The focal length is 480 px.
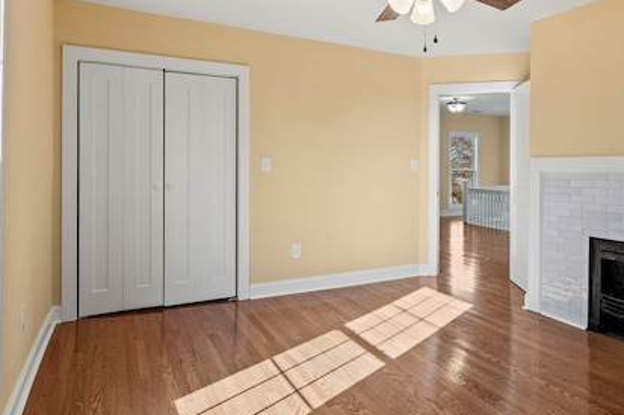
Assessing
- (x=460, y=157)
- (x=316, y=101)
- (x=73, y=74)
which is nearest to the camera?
(x=73, y=74)

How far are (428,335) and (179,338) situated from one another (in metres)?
1.69

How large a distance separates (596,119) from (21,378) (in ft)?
12.4

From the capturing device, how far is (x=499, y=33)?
392 cm

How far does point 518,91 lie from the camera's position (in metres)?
4.33

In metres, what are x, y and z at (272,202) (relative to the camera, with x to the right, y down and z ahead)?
(-0.33, -0.05, 4.40)

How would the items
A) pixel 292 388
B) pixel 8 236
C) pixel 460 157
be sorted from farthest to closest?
pixel 460 157 → pixel 292 388 → pixel 8 236

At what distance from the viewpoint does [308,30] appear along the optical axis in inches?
163

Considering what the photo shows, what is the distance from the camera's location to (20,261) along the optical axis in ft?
8.28

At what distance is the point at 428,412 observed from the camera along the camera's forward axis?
2296 millimetres

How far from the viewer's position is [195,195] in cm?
415

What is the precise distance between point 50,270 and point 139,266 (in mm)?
590

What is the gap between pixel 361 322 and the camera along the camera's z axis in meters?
3.66

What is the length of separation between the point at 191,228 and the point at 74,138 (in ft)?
3.58

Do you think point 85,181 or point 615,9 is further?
point 85,181

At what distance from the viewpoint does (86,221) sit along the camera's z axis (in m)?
3.87

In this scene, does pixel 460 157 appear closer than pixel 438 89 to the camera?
No

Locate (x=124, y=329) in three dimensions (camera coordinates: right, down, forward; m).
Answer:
(-1.29, 0.85, 3.63)

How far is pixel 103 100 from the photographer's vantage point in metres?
3.83

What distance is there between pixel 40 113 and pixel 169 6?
1.23 meters

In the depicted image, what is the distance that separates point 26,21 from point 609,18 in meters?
3.56

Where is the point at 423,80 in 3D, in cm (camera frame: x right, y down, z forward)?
(119, -135, 489)

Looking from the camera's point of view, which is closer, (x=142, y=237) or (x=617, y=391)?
(x=617, y=391)
